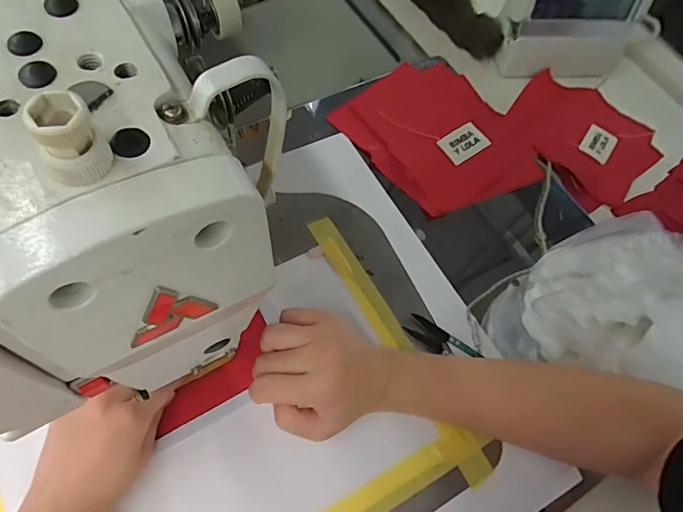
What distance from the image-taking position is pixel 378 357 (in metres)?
0.350

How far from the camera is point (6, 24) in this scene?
16.1 centimetres

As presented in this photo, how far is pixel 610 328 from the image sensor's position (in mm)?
401

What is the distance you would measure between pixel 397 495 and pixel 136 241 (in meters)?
0.308

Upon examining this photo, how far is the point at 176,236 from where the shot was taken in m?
0.146

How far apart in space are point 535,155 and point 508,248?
117 millimetres

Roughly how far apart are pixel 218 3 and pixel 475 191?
0.349 m

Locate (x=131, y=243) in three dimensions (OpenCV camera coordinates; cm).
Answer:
(-6.6, -0.4, 13.7)

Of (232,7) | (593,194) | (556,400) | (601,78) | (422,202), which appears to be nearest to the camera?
(232,7)

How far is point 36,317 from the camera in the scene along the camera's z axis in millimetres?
137

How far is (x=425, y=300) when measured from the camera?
428 millimetres

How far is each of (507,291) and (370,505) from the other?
9.56 inches

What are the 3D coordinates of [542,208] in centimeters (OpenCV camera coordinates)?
(20.2, -4.6, 49.0)

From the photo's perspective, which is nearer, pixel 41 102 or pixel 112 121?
pixel 41 102

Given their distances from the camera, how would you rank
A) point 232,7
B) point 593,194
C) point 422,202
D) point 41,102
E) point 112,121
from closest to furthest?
point 41,102 → point 112,121 → point 232,7 → point 422,202 → point 593,194

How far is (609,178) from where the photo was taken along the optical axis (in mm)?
552

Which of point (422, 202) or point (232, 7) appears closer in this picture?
point (232, 7)

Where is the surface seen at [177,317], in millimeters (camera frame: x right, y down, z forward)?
(-69, 26, 182)

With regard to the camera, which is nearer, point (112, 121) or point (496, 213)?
point (112, 121)

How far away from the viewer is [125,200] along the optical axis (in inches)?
5.32

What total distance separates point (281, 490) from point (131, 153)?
0.284 meters

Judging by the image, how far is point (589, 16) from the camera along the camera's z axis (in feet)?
2.056

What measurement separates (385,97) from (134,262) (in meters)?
0.436
